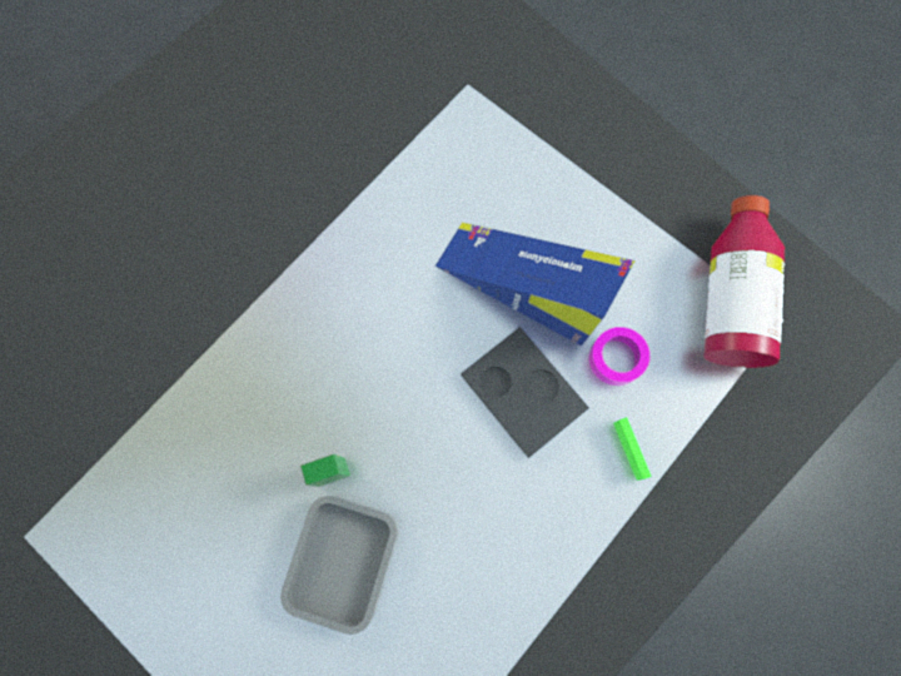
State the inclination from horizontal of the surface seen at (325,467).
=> About 0°.
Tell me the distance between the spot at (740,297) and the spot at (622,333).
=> About 0.10 m.
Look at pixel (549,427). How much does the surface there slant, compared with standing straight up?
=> About 90°.
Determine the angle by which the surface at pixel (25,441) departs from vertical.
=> About 90°.
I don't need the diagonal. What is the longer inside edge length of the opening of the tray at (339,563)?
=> About 0.08 m.
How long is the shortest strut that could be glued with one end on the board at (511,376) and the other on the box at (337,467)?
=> About 0.12 m.
